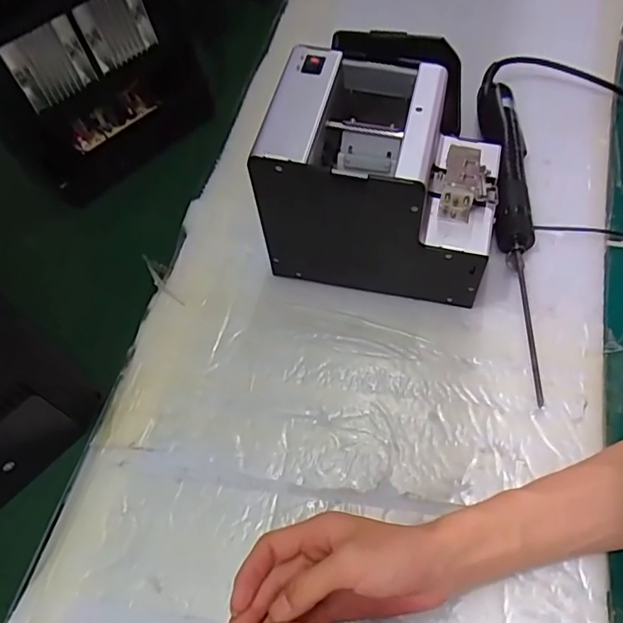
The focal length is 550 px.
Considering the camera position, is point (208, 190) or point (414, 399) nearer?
point (414, 399)

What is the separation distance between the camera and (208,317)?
19.28 inches

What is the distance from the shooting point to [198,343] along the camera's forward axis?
47.8 cm

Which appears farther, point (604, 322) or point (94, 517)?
point (604, 322)

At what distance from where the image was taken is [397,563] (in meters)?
0.312

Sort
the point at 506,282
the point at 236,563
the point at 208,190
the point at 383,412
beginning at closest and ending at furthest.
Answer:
the point at 236,563 → the point at 383,412 → the point at 506,282 → the point at 208,190

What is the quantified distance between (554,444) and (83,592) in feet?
1.147

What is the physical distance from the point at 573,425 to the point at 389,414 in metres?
0.145

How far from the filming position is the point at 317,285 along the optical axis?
0.497 meters

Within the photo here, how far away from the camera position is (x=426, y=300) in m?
0.477

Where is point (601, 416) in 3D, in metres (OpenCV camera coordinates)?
(0.229, 0.083, 0.408)

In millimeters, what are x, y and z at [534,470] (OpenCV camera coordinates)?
(168, 121, 394)

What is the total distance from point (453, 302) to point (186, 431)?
24.6 cm

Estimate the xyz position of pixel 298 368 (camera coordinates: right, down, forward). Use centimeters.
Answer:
(-0.9, 4.8, 45.6)

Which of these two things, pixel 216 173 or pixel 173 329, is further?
pixel 216 173

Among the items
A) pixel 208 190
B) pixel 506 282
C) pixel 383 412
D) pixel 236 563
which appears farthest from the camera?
pixel 208 190

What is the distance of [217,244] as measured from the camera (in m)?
0.536

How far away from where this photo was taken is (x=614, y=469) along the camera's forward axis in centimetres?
33.8

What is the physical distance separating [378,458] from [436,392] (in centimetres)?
7.2

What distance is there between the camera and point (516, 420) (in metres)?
0.414

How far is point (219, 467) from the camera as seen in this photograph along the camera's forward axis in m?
0.419

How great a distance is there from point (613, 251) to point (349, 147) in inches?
11.11

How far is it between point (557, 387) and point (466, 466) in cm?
10.1
